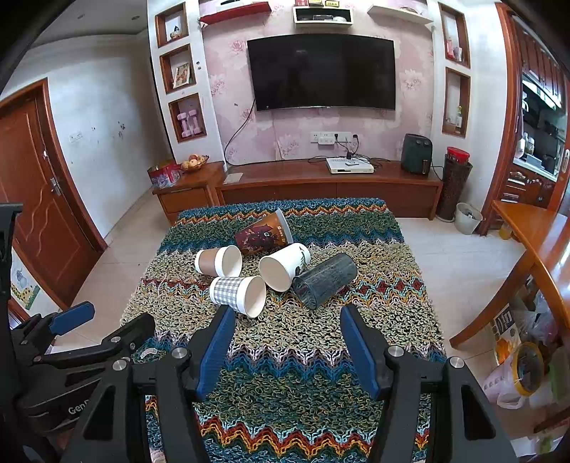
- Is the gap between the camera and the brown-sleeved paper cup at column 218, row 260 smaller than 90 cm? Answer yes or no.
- Yes.
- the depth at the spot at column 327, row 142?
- About 168.4 cm.
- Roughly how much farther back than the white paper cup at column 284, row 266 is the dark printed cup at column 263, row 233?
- About 8.7 cm.
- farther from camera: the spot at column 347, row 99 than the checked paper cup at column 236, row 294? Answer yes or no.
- Yes.
